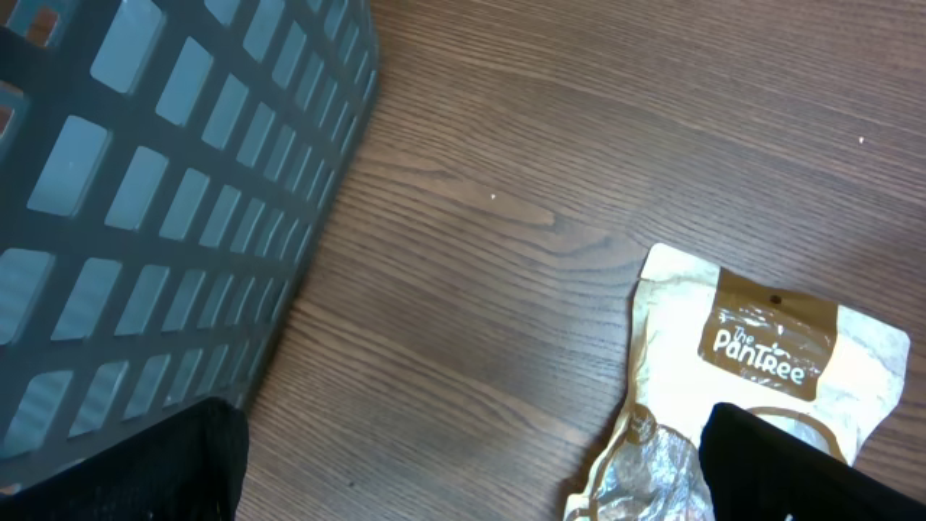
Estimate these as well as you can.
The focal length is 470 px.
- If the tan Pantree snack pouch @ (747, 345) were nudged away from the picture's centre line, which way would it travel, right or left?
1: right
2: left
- 1
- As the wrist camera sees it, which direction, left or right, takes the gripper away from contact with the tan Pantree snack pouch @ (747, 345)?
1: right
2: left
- 2
